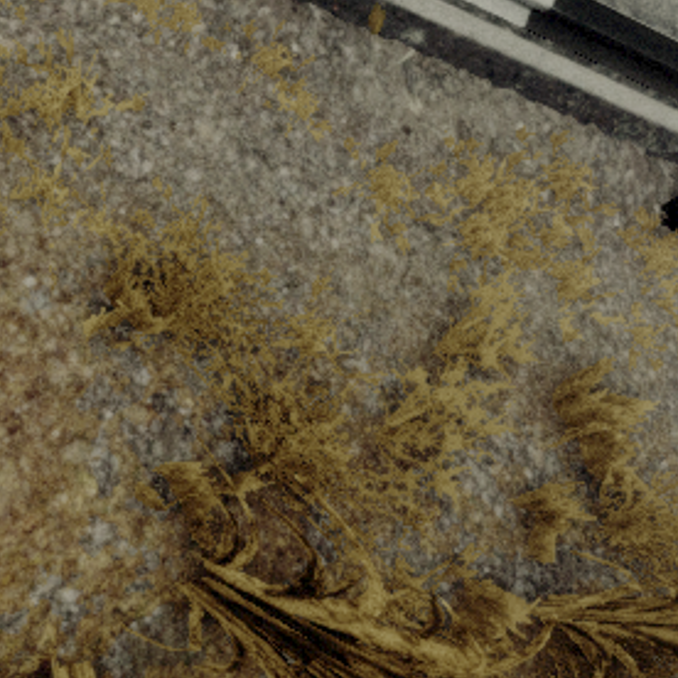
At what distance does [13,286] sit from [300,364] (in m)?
1.30

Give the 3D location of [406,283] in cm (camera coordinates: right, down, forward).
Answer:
(30, -30, 404)

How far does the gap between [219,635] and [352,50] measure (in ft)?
9.79

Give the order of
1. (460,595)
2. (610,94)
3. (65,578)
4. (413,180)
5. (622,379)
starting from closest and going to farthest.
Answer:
(65,578) → (460,595) → (413,180) → (622,379) → (610,94)

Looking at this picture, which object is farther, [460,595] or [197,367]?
[460,595]

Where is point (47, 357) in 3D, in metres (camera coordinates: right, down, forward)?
(-1.14, 0.07, 2.94)

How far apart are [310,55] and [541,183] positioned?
5.15ft

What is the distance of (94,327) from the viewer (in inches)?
117

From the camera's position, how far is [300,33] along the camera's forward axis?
4115 millimetres

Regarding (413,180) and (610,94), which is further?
(610,94)

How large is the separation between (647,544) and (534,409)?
0.73 meters

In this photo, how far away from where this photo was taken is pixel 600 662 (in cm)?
368

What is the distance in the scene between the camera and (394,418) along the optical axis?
3533mm

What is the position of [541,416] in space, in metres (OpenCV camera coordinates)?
(0.94, 0.34, 4.25)

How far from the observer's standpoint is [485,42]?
4.70m

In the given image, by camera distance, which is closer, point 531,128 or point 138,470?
point 138,470

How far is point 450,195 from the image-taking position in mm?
4380

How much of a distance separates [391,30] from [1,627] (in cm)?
357

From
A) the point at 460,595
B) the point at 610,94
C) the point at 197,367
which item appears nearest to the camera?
the point at 197,367

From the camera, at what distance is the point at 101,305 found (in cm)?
312

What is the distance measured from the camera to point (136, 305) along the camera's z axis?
298 cm

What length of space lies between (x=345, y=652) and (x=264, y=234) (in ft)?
6.40

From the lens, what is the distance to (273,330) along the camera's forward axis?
3.54 m
